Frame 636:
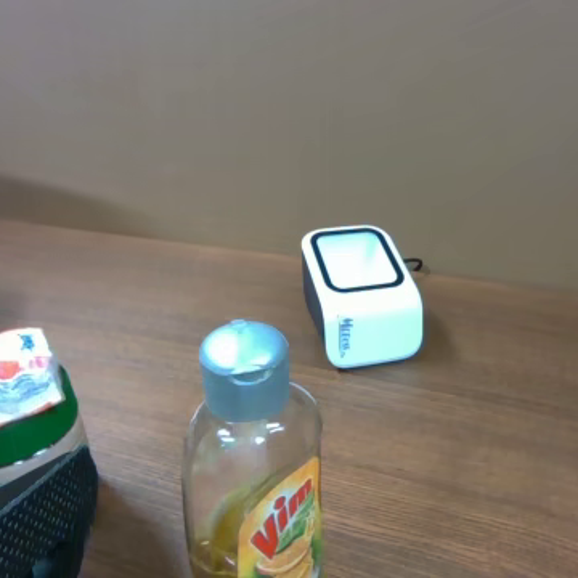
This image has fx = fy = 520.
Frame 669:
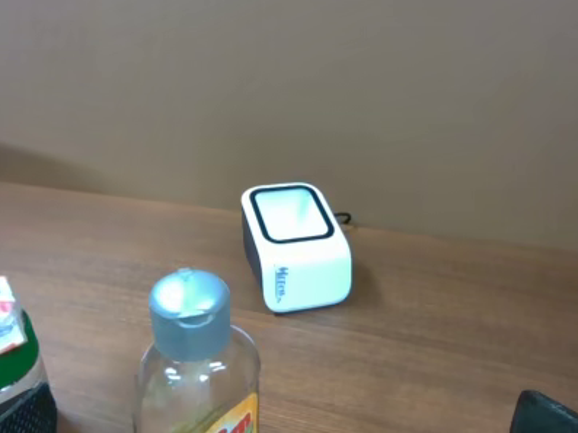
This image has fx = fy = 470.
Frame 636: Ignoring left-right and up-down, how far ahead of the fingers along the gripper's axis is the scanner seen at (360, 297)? 327mm.
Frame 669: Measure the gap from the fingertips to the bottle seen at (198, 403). 101mm.
